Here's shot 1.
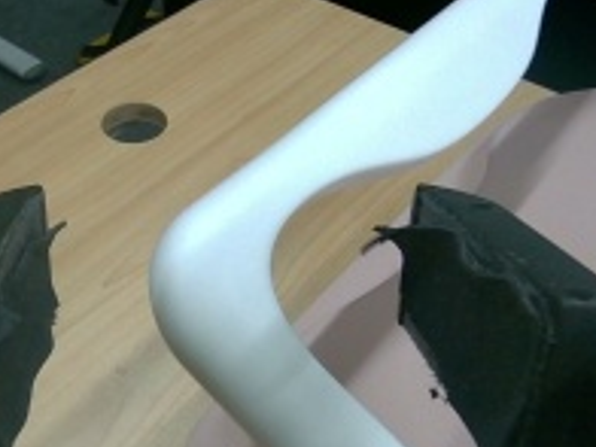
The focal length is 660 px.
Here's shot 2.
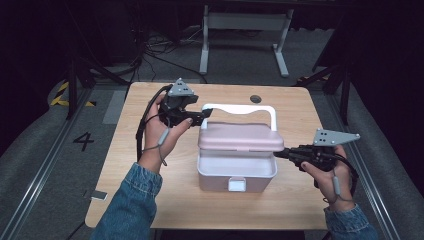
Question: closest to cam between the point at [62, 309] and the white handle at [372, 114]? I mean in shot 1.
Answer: The white handle at [372, 114].

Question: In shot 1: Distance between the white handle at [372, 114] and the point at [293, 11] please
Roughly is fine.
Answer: Approximately 515 mm.

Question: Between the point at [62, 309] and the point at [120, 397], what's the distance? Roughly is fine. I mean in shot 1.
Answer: Approximately 68 mm.

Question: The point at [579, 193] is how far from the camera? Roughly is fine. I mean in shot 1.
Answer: Approximately 205 mm.

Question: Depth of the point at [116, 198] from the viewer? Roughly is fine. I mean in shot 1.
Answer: Approximately 430 mm.

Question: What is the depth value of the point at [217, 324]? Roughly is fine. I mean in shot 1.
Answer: Approximately 106 mm.

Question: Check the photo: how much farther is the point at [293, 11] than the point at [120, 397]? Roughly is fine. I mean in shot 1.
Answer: Approximately 290 mm.

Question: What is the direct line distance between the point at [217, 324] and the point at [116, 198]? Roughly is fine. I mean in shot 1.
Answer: Approximately 343 mm.

